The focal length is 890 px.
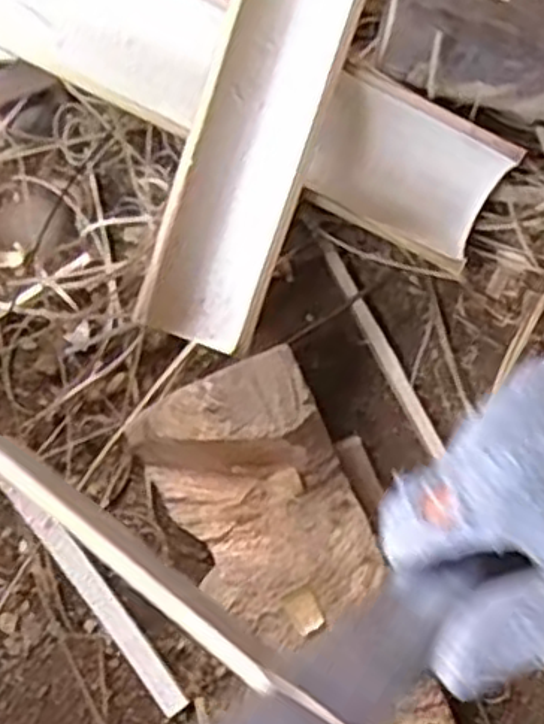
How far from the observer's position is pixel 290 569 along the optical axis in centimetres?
49.2

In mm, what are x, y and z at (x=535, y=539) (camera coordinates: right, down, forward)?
(92, 62, 309)

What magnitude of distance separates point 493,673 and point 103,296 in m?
0.347

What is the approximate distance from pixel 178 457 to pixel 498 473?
0.804 feet

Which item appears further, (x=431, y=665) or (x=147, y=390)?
(x=147, y=390)

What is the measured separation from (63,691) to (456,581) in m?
0.301

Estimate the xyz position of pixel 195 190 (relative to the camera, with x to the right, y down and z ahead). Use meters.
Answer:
(-0.044, -0.097, 0.509)

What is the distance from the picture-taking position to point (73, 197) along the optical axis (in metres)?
0.562

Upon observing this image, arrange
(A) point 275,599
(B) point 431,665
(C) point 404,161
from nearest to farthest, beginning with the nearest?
1. (B) point 431,665
2. (A) point 275,599
3. (C) point 404,161

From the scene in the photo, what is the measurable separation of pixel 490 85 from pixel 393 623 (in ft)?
1.066

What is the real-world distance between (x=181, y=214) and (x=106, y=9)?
13.4 centimetres

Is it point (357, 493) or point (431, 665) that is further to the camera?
point (357, 493)

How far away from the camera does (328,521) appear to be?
49.8 cm

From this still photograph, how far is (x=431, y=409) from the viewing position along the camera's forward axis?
548 mm

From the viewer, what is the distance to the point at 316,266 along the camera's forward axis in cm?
56.1

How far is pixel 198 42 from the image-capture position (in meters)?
0.518

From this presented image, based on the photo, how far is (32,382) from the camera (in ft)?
1.803

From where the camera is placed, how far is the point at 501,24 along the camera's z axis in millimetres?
490

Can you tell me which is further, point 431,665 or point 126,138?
point 126,138

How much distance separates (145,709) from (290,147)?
1.117 feet

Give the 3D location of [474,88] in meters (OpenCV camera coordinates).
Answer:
(0.114, -0.154, 0.512)

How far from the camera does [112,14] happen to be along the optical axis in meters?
0.533

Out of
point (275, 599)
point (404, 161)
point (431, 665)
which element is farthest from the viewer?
point (404, 161)
